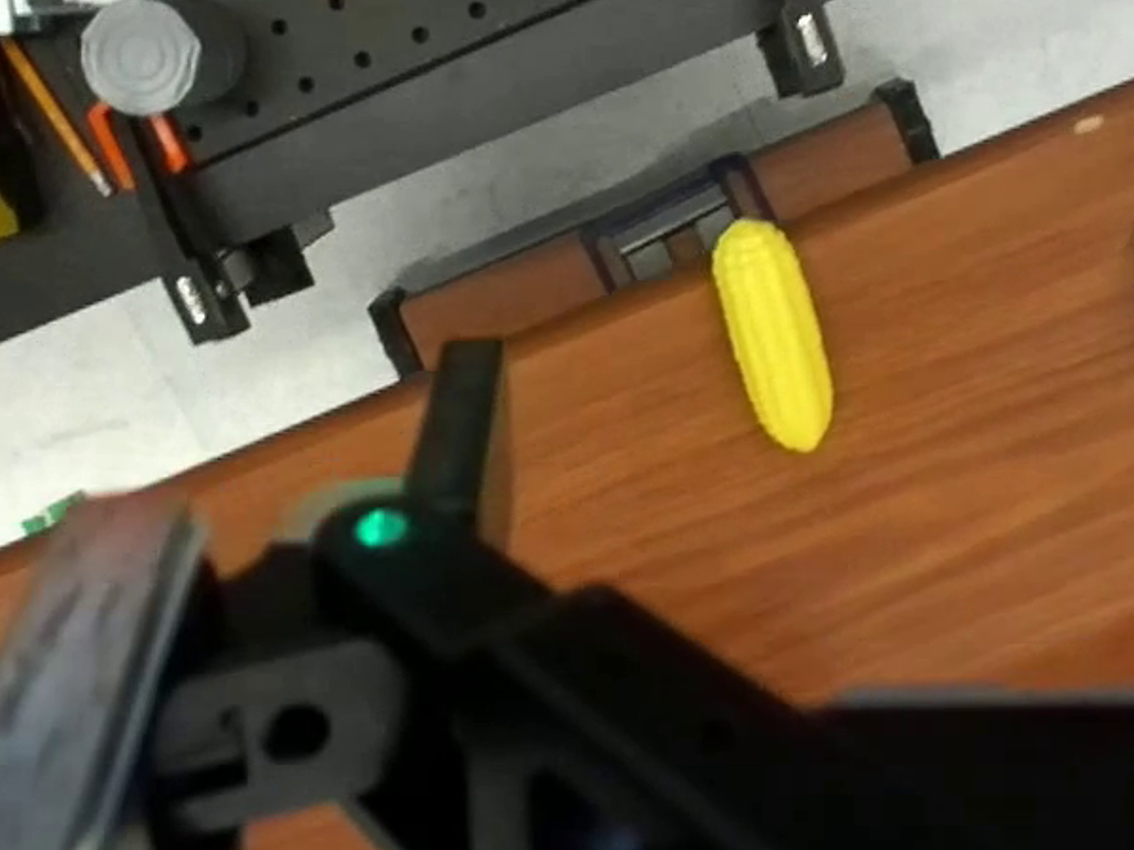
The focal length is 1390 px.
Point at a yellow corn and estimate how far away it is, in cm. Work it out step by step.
Location: (763, 288)
Edge pixels: (745, 221), (805, 452)
Size in the image = √((805 - 745)² + (452 - 221)²) = 239 px
Physical size ≈ 9.1 cm
Depth = focal length · physical size / size in the image = 1390 · 9.1 / 239 = 52.9 cm
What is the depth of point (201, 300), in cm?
56.1
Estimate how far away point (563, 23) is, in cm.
56.4
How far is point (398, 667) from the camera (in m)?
0.109
